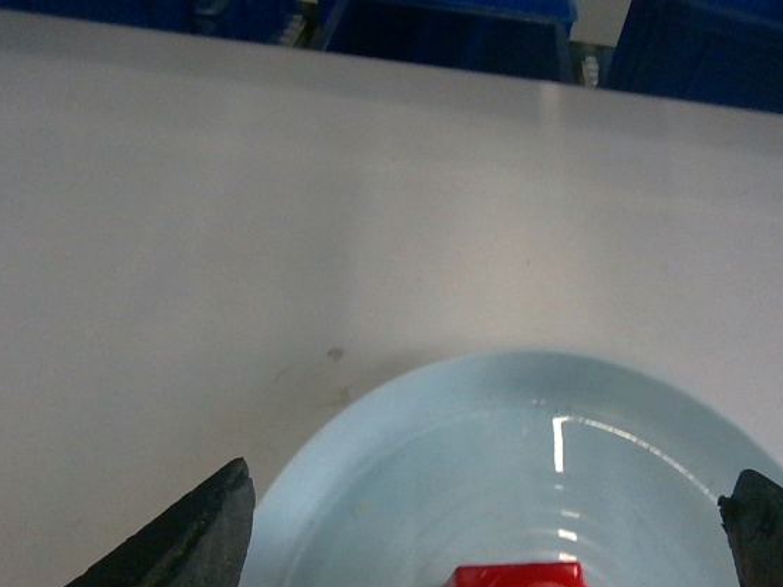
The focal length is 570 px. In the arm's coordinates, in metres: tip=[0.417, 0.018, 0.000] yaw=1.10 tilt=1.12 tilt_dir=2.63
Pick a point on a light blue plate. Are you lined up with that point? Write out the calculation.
Light blue plate: pixel (503, 455)
Spot straight below the gripper: (447, 579)
Error right in the image ≈ 0.018 m
Error up in the image ≈ 0.039 m
Image right, in the arm's axes = (cos(yaw), sin(yaw)) = (cos(1.10), sin(1.10)) = (0.454, 0.891)
Image up, in the arm's axes = (-sin(yaw), cos(yaw)) = (-0.891, 0.454)
Move = error right * image right + error up * image up = 0.018 * (0.454, 0.891) + 0.039 * (-0.891, 0.454) = (-0.027, 0.034) m
Goal = tip + move = (0.417, 0.018) + (-0.027, 0.034) = (0.390, 0.052) m
Distance to move = sqrt((-0.027)^2 + 0.034^2) = 0.043 m
Lined up (within 0.02 m)? 0.043 >= 0.02, so no
